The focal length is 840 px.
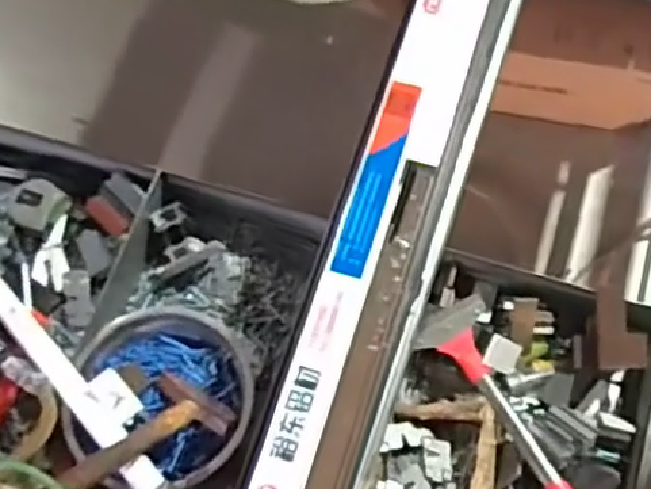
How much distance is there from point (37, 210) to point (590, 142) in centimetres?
105.8

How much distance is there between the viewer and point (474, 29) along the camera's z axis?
63.5 centimetres

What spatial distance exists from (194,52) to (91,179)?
72.6 cm

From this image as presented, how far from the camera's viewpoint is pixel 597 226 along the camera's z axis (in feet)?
5.230

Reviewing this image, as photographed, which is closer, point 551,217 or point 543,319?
point 543,319

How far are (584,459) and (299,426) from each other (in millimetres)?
511

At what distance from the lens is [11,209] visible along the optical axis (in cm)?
112.3

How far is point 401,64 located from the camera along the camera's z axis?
623 millimetres

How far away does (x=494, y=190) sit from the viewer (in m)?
1.616

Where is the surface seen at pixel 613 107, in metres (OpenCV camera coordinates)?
(0.575, -0.274, 1.642)

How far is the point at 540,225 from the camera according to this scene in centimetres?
159.7

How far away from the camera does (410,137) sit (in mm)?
597

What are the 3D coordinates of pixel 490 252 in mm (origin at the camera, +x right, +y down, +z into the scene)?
(313, 15, 1575)

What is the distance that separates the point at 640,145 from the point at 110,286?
1.096 metres

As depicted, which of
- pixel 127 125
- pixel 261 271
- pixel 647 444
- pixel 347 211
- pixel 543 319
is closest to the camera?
pixel 347 211

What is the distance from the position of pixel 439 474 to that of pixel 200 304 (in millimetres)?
365

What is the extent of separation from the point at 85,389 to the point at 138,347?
97 millimetres

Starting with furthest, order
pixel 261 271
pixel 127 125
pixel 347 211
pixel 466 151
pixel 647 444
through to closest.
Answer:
pixel 127 125 → pixel 261 271 → pixel 647 444 → pixel 466 151 → pixel 347 211

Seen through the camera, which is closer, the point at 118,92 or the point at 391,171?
the point at 391,171

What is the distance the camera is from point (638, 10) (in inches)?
57.46

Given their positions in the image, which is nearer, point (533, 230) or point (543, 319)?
point (543, 319)

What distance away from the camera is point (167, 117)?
177.8 cm

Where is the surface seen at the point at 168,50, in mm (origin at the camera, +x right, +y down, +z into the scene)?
(-309, -386, 1764)
